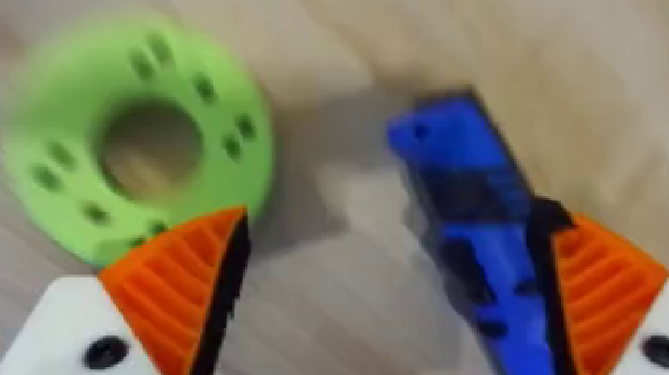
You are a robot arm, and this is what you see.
How far away from the viewer does the surface at (498, 345) sit? -> Approx. 26.0 cm.
I want to know how far the surface at (252, 208) is from the surface at (498, 345). -> Approx. 12.7 cm.
How much is the distance from the surface at (463, 193) to the surface at (232, 129)? -> Approx. 9.6 cm.
Need depth of the surface at (252, 208) from the camera. -> Approx. 22.8 cm.
Depth reading at the surface at (210, 123)? -> Approx. 21.8 cm.
Find the depth of the surface at (232, 129). -> Approx. 22.1 cm.
